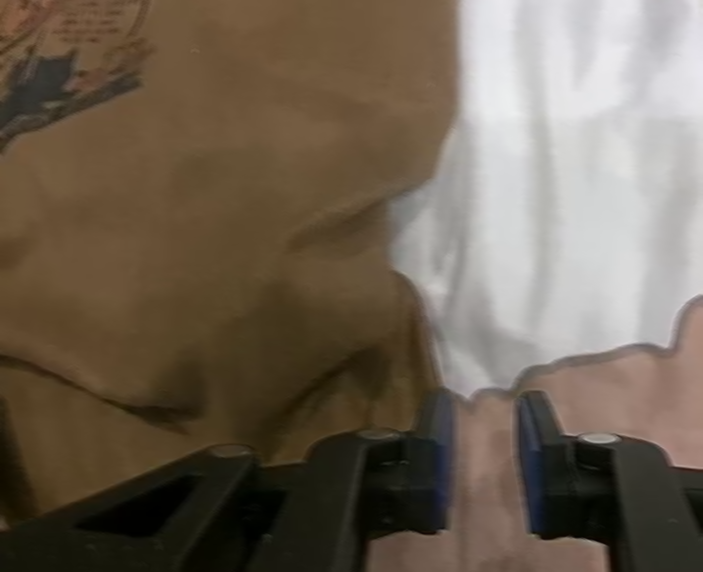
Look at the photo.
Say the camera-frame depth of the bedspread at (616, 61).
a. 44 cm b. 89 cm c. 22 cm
c. 22 cm
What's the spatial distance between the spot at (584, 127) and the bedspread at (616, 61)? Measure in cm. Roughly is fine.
3 cm
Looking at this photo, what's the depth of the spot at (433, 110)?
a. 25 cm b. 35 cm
a. 25 cm
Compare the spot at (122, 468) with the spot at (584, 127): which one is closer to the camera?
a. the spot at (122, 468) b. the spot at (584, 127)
b. the spot at (584, 127)
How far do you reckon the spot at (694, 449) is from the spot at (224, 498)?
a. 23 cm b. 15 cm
b. 15 cm
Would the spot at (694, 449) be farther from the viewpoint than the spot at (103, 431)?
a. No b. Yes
a. No
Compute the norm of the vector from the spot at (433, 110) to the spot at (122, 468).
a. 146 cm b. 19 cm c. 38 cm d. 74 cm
b. 19 cm
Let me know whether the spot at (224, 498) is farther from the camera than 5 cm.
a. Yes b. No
a. Yes
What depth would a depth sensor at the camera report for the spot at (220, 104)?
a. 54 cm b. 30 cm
b. 30 cm
